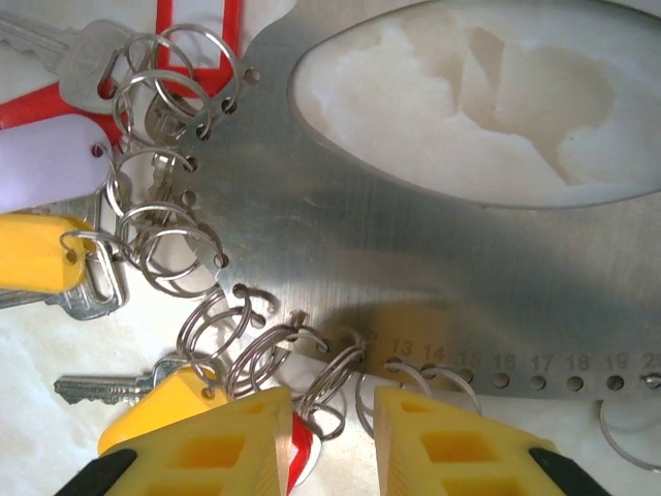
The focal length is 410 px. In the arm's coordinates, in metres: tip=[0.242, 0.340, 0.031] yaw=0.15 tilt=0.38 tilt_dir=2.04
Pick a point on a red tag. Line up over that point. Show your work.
Red tag: at (300, 460)
Spot straight below the gripper: (342, 371)
Gap right in the picture ≈ -0.012 m
Gap up in the picture ≈ -0.026 m
Picture right, in the arm's axes = (cos(yaw), sin(yaw)) = (cos(0.15), sin(0.15)) = (0.989, 0.149)
Picture up, in the arm's axes = (-sin(yaw), cos(yaw)) = (-0.149, 0.989)
Move = gap right × picture right + gap up × picture up = -0.012 × (0.989, 0.149) + (-0.026) × (-0.149, 0.989) = (-0.008, -0.028) m
Goal = tip + move = (0.242, 0.340) + (-0.008, -0.028) = (0.234, 0.312) m
Distance to move = √((-0.008)² + (-0.028)²) = 0.029 m
Lined up to begin with (within 0.02 m)? 0.029 ≥ 0.02, so no
